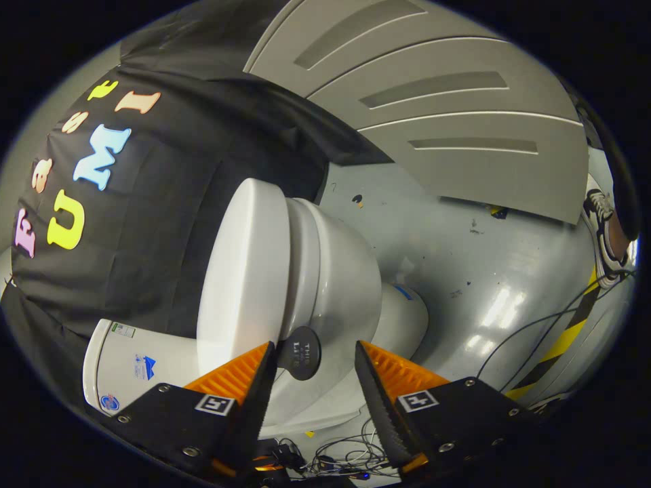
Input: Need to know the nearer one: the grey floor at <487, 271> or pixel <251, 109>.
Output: Closer: the grey floor at <487, 271>
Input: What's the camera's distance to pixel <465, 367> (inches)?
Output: 12 inches from the camera.
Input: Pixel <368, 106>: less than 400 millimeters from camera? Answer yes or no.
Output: yes
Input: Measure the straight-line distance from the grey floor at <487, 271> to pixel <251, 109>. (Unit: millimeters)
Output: Around 1138 millimeters.
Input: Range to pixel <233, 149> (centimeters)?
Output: It's about 87 centimeters away.
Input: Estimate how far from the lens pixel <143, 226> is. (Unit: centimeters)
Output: Around 74 centimeters.
